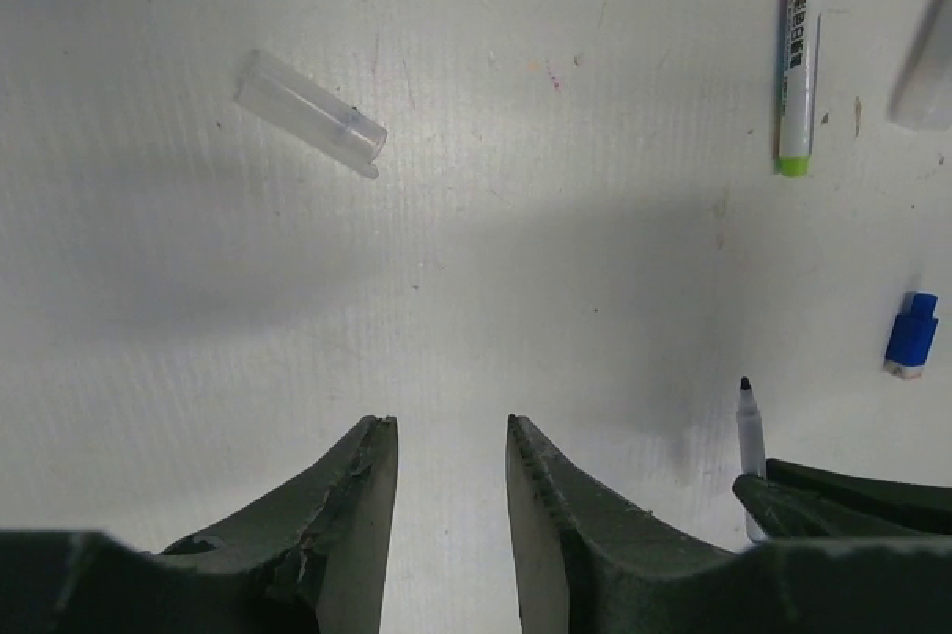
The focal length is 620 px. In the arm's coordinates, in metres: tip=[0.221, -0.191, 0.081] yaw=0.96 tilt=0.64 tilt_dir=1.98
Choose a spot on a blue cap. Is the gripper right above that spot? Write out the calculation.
Blue cap: at (915, 328)
Where the gripper would land: (380, 344)
Gap right in the picture ~ 0.247 m
Gap up in the picture ~ -0.016 m, after correcting for the viewing angle (in raw pixels, the point is above the landing spot)
Picture right, in the arm's axes = (cos(yaw), sin(yaw)) = (cos(0.96), sin(0.96)) = (0.574, 0.819)
Picture up, in the arm's axes = (-sin(yaw), cos(yaw)) = (-0.819, 0.574)
Move = gap right * picture right + gap up * picture up = 0.247 * (0.574, 0.819) + (-0.016) * (-0.819, 0.574) = (0.155, 0.193) m
New position = tip + move = (0.221, -0.191) + (0.155, 0.193) = (0.376, 0.002) m
Distance to move = sqrt(0.155**2 + 0.193**2) = 0.248 m
Lined up (within 0.02 m)? 0.248 >= 0.02, so no
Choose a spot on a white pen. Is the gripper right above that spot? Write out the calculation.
White pen: at (751, 425)
Where the gripper would land: (380, 344)
Gap right in the picture ~ 0.156 m
Gap up in the picture ~ -0.051 m
Picture right, in the arm's axes = (cos(yaw), sin(yaw)) = (cos(0.96), sin(0.96)) = (0.574, 0.819)
Picture up, in the arm's axes = (-sin(yaw), cos(yaw)) = (-0.819, 0.574)
Move = gap right * picture right + gap up * picture up = 0.156 * (0.574, 0.819) + (-0.051) * (-0.819, 0.574) = (0.131, 0.098) m
New position = tip + move = (0.221, -0.191) + (0.131, 0.098) = (0.352, -0.093) m
Distance to move = sqrt(0.131**2 + 0.098**2) = 0.164 m
Lined up (within 0.02 m)? 0.164 >= 0.02, so no
